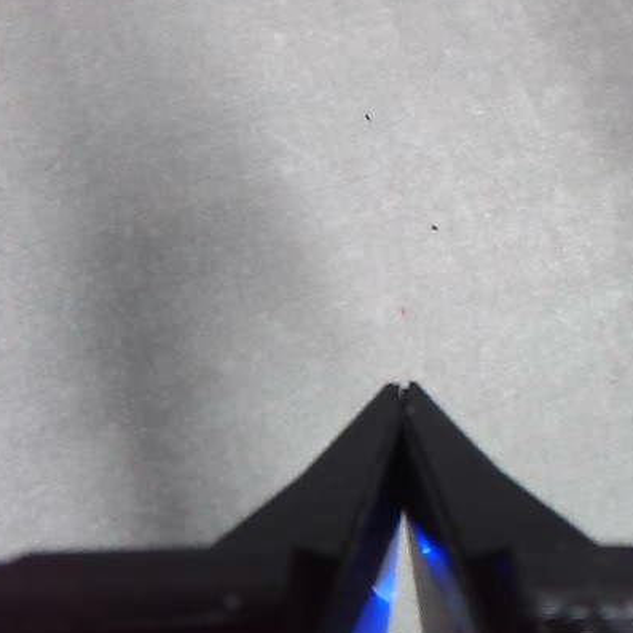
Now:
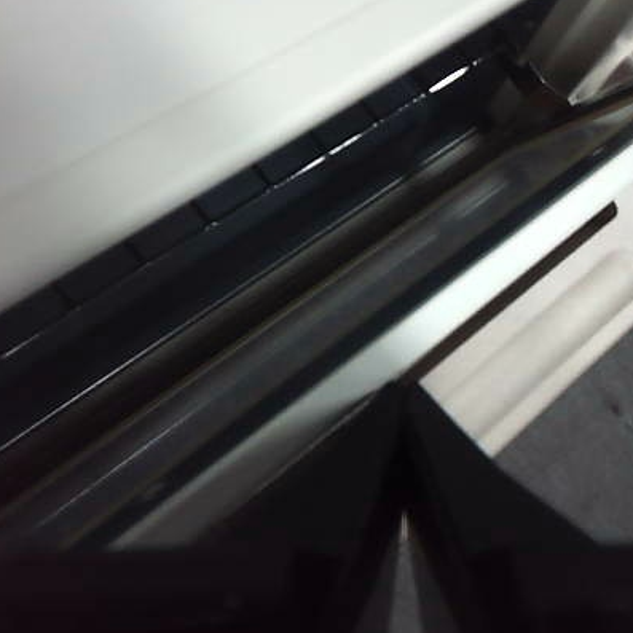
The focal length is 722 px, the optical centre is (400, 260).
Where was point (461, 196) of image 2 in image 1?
out of view
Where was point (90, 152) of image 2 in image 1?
out of view
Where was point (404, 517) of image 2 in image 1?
on the gripper
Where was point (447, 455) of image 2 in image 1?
on the gripper
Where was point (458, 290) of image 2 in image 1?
out of view
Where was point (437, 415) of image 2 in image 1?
on the gripper
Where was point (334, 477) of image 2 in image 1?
on the gripper
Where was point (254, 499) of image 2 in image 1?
on the gripper
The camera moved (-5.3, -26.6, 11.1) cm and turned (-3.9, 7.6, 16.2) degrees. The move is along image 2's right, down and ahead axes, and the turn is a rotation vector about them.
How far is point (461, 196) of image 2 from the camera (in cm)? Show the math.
In image 1: out of view, so can't triangulate
Depth by eye ≈ 26.1 cm
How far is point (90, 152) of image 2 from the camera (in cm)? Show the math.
In image 1: out of view, so can't triangulate
Depth by eye ≈ 11.7 cm
